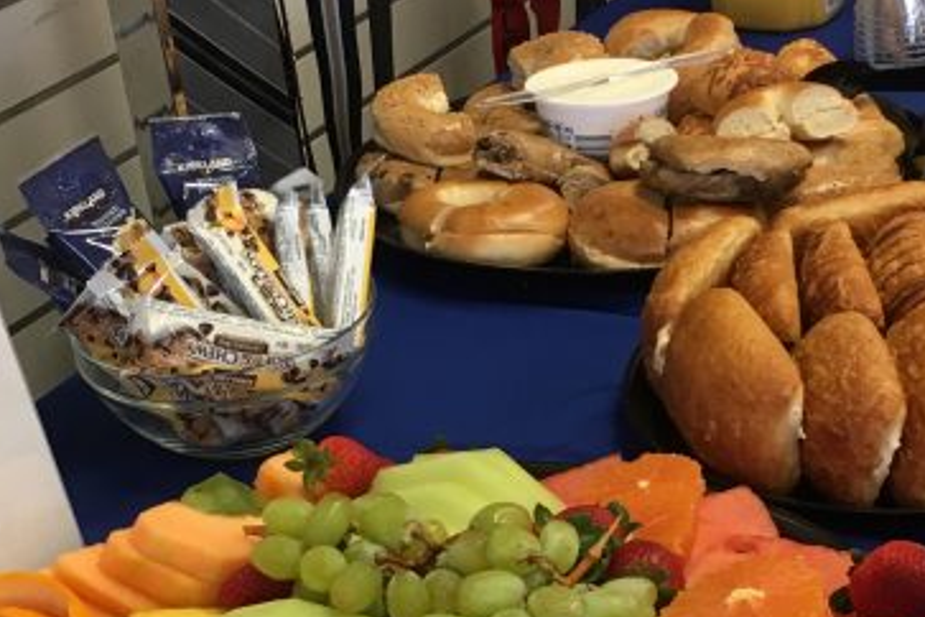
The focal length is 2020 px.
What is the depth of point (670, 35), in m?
2.104
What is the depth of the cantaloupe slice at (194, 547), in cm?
127.4
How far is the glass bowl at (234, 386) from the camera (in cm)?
148.8
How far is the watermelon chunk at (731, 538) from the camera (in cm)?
127.3
